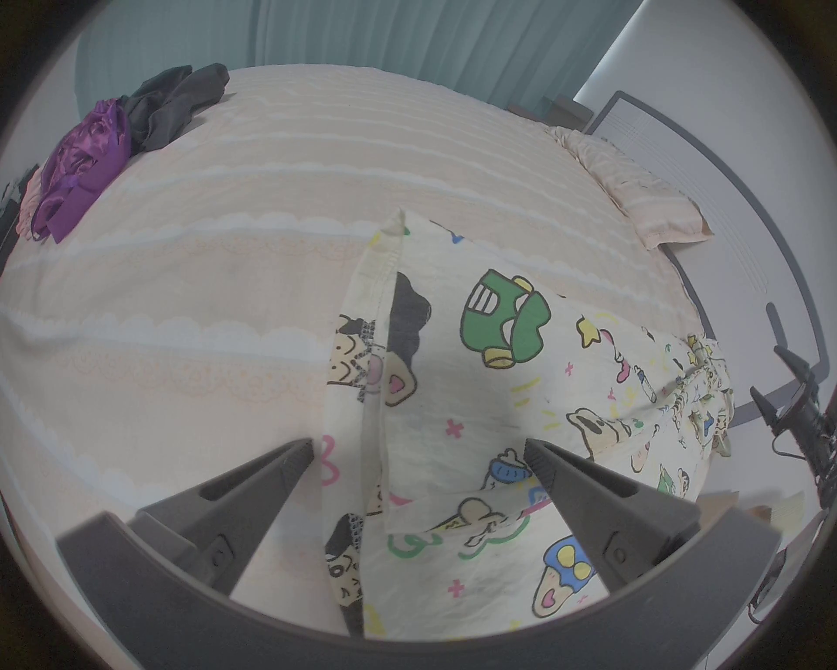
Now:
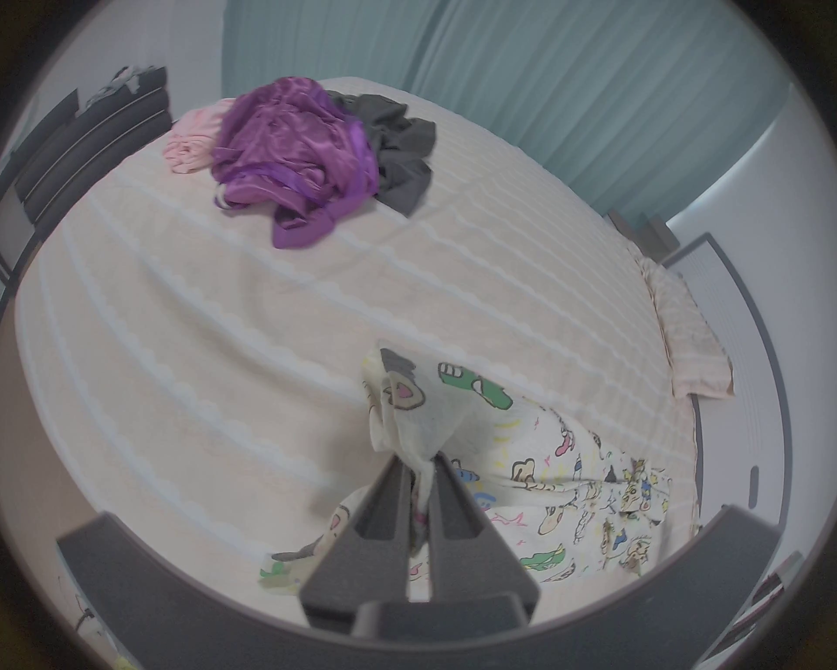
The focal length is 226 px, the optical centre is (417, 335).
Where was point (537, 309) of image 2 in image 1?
[340, 147]
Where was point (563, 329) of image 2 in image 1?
[401, 158]
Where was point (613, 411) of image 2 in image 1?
[550, 249]
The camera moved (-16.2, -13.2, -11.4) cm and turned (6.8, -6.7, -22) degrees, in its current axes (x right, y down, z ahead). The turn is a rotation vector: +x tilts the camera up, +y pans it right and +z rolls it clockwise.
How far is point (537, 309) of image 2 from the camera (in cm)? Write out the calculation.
In image 1: (340, 147)
Lens distortion: too large to triangulate
Depth by eye ≈ 31.2 cm
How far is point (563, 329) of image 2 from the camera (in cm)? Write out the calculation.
In image 1: (401, 158)
Lens distortion: too large to triangulate
Depth by eye ≈ 31.9 cm
